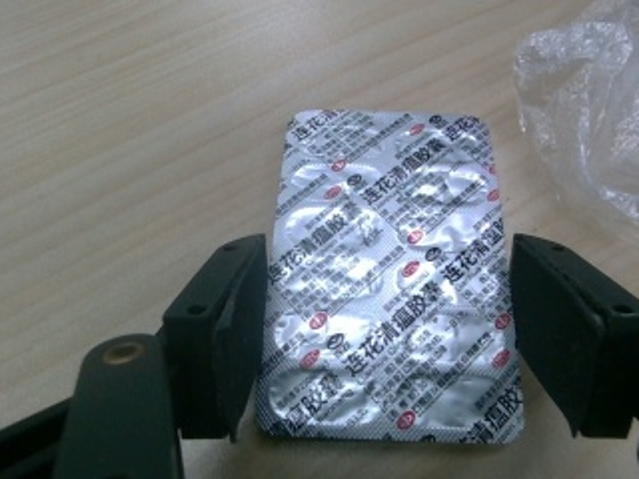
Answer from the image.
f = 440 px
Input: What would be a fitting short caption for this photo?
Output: Foil medicine pack between gripper fingers
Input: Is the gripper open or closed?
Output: Open
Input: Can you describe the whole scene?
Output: A silver foil blister pack printed with black Chinese text and small red ovals lies on a light wood-grain surface. Two black gripper fingers are on either side of it. A piece of crumpled clear plastic sits at the upper right.
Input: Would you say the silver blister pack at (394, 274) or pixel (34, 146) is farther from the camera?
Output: pixel (34, 146)
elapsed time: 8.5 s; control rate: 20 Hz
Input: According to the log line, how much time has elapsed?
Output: 8.5 s
